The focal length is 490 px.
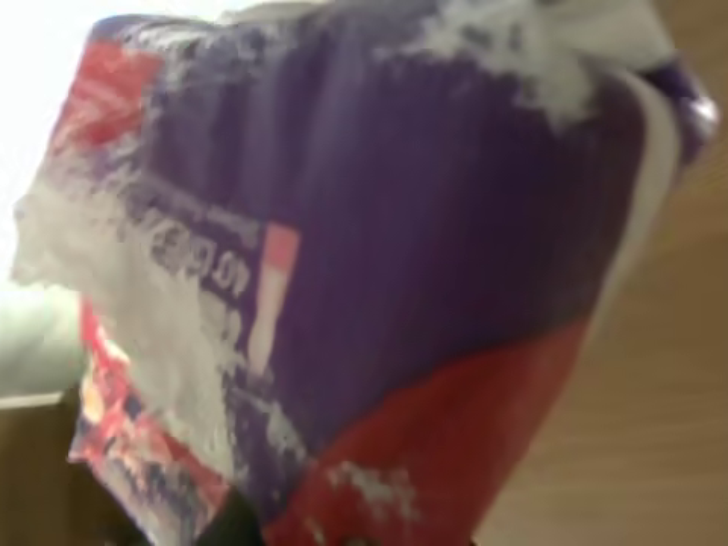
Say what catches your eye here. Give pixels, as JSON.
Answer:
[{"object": "packet", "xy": [426, 258]}]

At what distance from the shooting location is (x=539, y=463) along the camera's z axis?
0.254 meters

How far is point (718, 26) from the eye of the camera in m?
0.210

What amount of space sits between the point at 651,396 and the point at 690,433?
0.062ft

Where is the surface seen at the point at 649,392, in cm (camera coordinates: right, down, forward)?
(12.3, 5.1, 22.0)

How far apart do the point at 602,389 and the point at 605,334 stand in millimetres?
25

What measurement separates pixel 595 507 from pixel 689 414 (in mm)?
61

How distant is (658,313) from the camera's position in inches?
8.64

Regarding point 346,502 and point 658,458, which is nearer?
point 346,502

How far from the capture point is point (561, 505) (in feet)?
0.798

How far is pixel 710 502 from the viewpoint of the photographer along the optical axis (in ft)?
0.665

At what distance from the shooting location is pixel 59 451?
868mm

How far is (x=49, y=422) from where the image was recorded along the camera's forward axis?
0.871 m

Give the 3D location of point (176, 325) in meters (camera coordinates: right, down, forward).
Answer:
(-0.037, 0.010, 0.094)

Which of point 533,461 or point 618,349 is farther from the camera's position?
point 533,461

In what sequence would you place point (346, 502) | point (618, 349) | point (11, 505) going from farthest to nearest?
point (11, 505), point (618, 349), point (346, 502)

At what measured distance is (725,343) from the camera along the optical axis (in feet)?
0.663

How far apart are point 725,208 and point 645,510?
131 mm
